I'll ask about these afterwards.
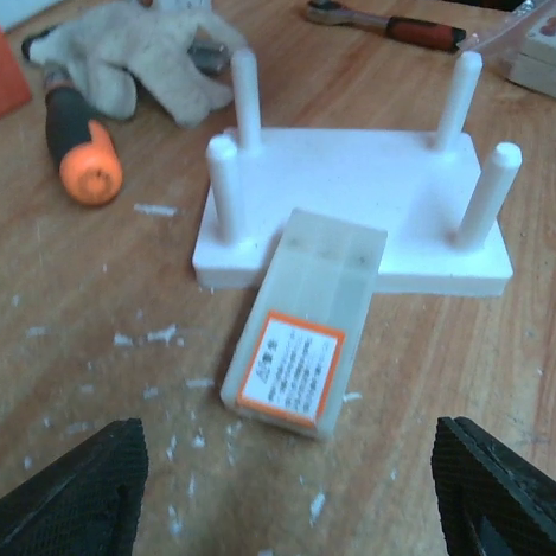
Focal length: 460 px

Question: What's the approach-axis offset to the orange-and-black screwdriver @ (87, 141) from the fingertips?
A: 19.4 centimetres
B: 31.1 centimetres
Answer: A

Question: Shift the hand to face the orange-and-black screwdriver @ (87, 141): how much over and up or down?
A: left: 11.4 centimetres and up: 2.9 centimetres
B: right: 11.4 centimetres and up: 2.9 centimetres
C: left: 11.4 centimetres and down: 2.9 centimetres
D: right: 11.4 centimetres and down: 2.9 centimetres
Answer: A

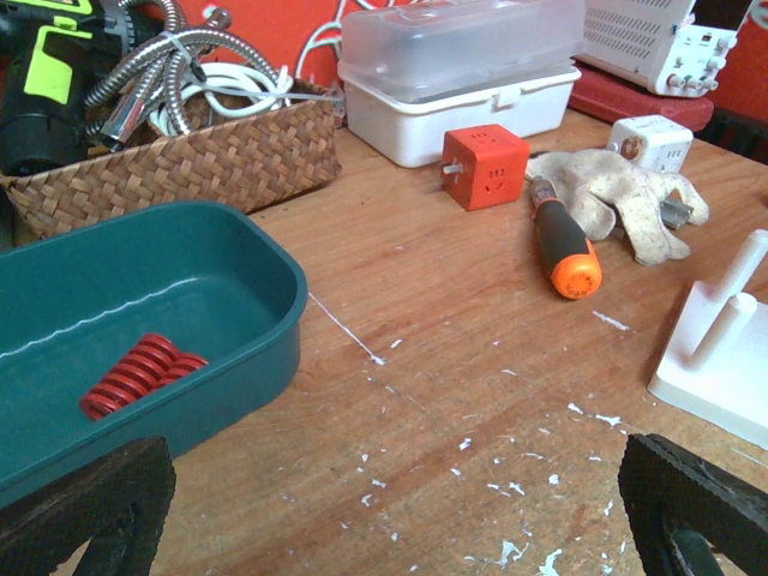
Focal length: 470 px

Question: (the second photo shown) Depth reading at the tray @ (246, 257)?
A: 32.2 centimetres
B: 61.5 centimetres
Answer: A

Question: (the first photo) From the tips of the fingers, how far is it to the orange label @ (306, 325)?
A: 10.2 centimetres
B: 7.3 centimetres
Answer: A

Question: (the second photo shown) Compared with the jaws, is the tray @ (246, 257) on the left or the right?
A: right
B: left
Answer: B

